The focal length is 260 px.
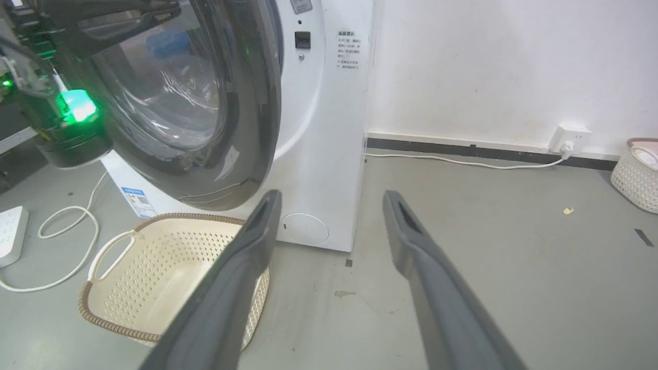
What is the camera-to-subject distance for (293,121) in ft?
1.445

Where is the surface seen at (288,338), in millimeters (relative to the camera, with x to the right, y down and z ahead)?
(-81, 305, 501)

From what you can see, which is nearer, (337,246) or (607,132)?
(337,246)

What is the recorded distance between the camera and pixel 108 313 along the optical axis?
0.433 meters

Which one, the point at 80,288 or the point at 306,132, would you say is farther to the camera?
the point at 80,288

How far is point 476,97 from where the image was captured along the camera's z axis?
848 millimetres

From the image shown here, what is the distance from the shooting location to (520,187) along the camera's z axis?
85.2cm

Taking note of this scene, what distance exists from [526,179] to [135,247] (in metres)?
1.157

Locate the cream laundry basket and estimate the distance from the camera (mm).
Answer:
(186,218), 547 mm

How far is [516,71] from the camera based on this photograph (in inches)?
30.82

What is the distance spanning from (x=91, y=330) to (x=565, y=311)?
39.82 inches

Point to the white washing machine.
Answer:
[321,154]

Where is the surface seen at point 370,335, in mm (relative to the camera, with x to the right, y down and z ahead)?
(83, 300, 508)

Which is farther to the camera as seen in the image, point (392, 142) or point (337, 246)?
point (392, 142)

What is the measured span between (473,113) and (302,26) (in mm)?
761

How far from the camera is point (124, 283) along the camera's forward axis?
487mm

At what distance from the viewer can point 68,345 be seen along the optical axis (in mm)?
477

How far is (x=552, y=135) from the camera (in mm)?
895

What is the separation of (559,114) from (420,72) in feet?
1.627
